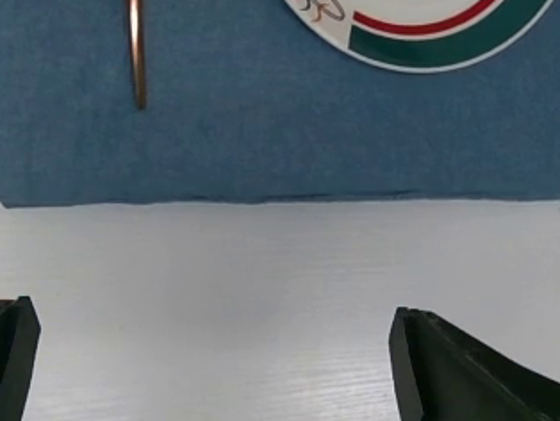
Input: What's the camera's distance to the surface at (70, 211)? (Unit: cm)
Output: 36.5 centimeters
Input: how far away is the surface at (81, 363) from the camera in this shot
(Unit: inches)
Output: 14.8 inches
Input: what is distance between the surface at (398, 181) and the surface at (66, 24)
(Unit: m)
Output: 0.198 meters
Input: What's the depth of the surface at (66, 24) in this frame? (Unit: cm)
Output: 34.6 centimeters
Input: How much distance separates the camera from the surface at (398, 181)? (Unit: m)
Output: 0.405 meters
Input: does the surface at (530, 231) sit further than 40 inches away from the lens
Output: Nope
